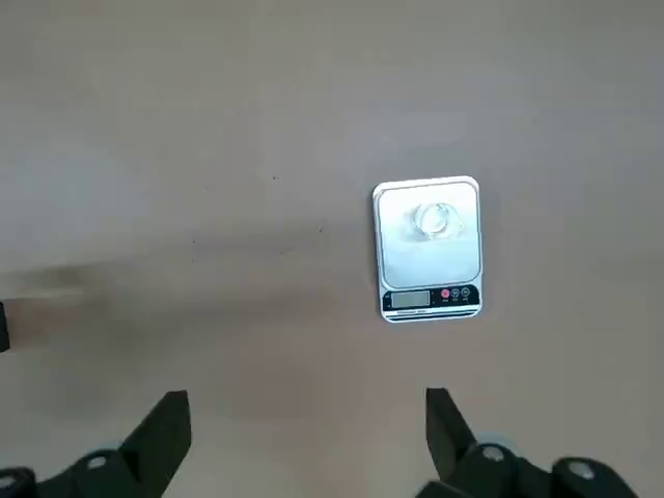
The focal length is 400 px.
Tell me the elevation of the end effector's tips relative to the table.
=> approximately 44.0 centimeters
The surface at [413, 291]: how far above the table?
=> approximately 2.1 centimeters
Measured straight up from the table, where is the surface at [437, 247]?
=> approximately 3.0 centimeters
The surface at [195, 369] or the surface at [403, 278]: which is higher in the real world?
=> the surface at [403, 278]
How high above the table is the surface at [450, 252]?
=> approximately 3.0 centimeters
